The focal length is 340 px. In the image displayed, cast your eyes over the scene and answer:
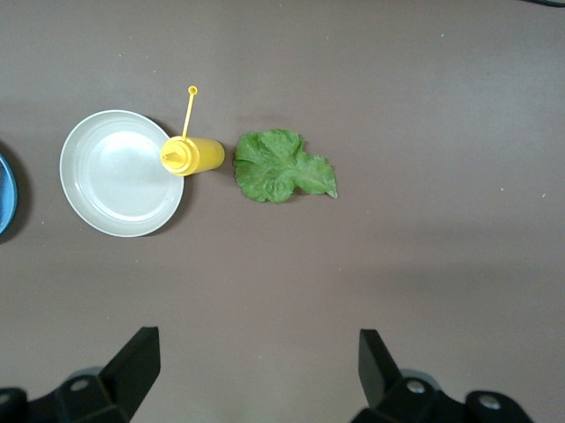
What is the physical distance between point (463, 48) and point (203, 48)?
0.38 metres

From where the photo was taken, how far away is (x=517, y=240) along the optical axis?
1.745 feet

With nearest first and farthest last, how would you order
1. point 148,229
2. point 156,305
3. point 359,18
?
point 359,18
point 148,229
point 156,305

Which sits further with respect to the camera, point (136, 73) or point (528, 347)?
point (528, 347)

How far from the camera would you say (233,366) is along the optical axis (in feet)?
1.98

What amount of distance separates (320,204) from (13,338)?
60.9 cm

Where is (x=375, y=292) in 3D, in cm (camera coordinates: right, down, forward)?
(15.0, 13.1, 56.1)

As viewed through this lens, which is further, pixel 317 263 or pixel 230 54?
pixel 317 263

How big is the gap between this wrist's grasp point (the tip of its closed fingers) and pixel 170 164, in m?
0.28

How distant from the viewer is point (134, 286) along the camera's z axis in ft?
1.92

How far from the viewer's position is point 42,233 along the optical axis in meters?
0.58

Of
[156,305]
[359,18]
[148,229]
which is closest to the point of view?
[359,18]

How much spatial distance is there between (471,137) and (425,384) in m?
0.50

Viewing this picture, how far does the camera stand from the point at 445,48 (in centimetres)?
49.0

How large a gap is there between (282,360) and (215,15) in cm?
56.7

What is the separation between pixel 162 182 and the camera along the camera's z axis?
1.775 feet

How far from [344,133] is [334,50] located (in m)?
0.12

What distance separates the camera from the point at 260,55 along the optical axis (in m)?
0.51

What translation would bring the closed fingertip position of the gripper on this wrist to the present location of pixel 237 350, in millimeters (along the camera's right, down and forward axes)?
(-71, 181, 433)

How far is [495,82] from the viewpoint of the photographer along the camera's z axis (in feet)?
1.62

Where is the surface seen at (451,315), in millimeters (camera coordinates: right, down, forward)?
(276, 171, 561)

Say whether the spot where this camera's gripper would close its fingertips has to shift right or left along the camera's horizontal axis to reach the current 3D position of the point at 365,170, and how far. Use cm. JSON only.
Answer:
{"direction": "right", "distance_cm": 13.5}

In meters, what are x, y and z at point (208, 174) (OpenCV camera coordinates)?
(-0.120, -0.060, 0.543)

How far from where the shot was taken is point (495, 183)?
51.9 centimetres

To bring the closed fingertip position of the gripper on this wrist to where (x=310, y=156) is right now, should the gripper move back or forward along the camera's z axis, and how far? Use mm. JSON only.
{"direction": "forward", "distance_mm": 360}

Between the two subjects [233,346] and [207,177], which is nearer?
[207,177]

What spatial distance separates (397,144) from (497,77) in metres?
0.17
